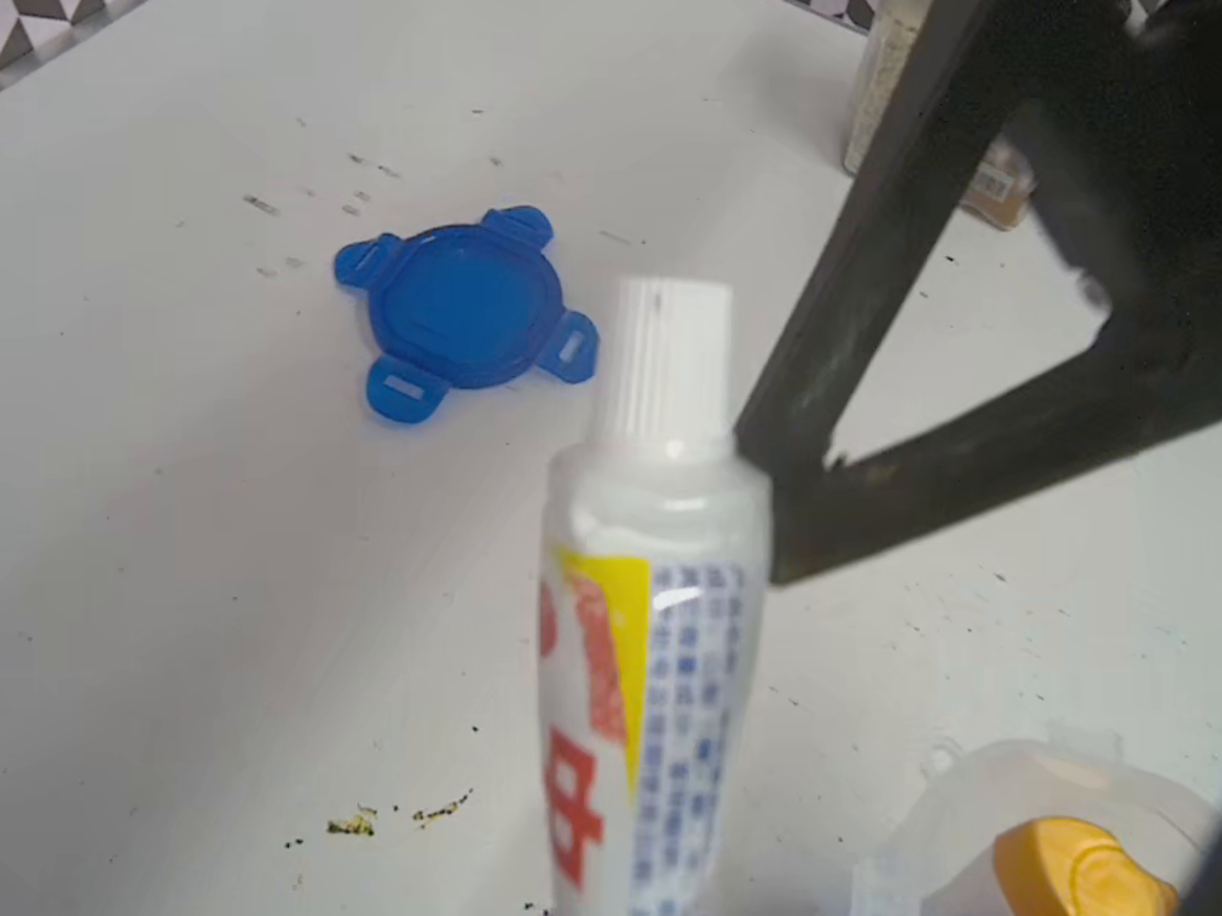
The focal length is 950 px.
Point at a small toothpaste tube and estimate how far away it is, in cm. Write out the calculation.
Pixel: (651, 771)
Endpoints: (540, 696), (744, 712)
Apparent size = √((744 − 540)² + (712 − 696)²) = 205 px
Physical size ≈ 1.8 cm
Distance = focal length × physical size / apparent size = 950 × 1.8 / 205 = 8.3 cm
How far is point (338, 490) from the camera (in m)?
0.372
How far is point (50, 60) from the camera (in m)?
0.518
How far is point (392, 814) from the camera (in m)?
0.309
